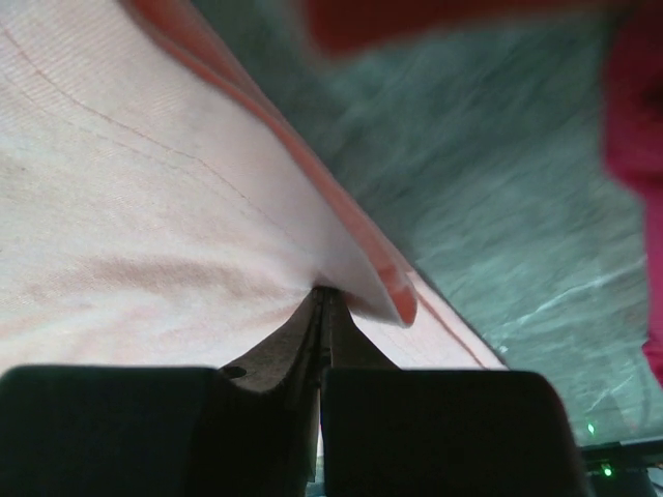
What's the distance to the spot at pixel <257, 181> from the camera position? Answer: Maybe 10.7 centimetres.
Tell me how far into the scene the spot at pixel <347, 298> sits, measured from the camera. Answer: Roughly 14.3 centimetres from the viewpoint.
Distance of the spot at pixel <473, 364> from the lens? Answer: Estimated at 20.9 centimetres.
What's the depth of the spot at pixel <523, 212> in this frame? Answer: Its depth is about 12.1 centimetres.
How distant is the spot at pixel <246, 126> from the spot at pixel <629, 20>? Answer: Approximately 7.9 centimetres.
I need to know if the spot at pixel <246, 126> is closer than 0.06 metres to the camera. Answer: No
